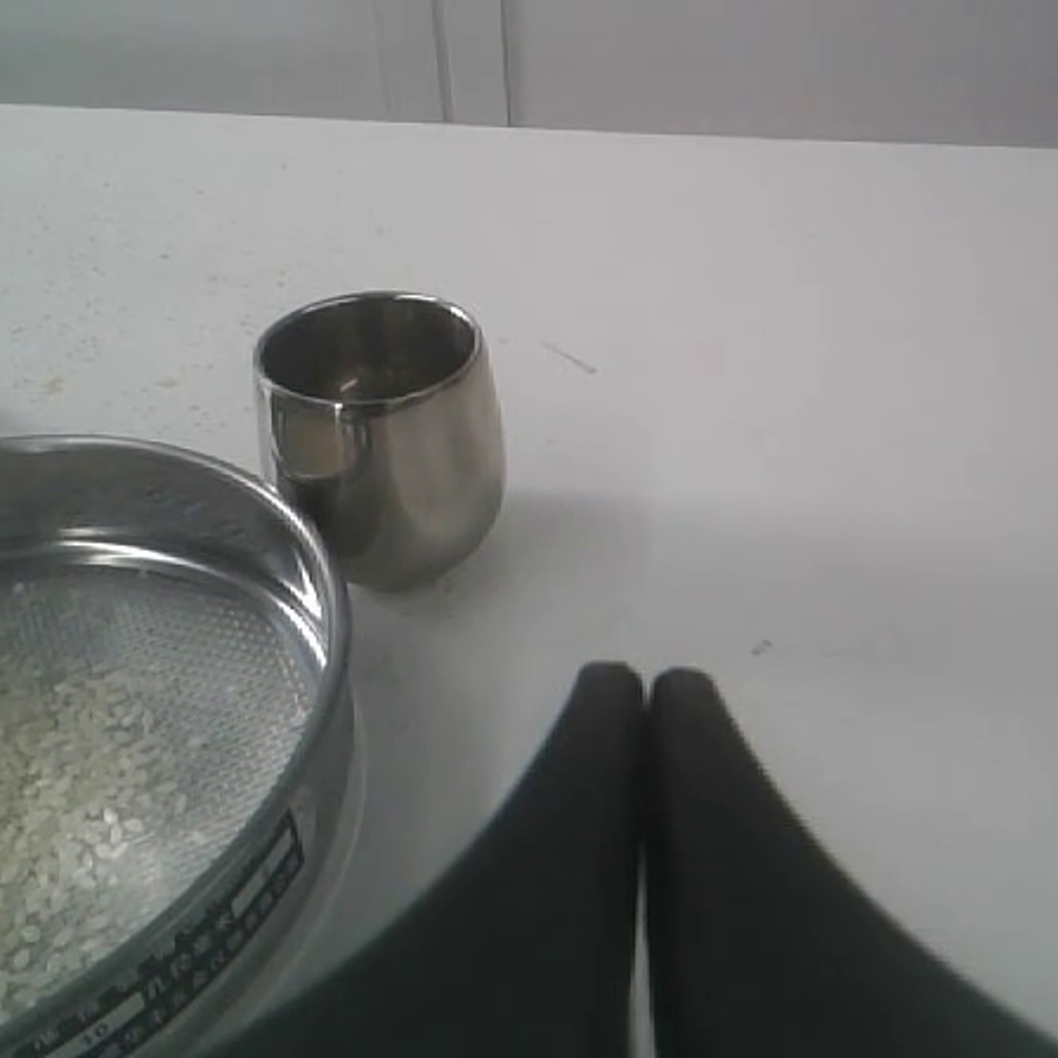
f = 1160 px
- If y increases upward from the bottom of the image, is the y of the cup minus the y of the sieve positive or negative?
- positive
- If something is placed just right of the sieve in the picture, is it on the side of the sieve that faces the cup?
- yes
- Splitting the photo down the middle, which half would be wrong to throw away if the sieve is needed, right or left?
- left
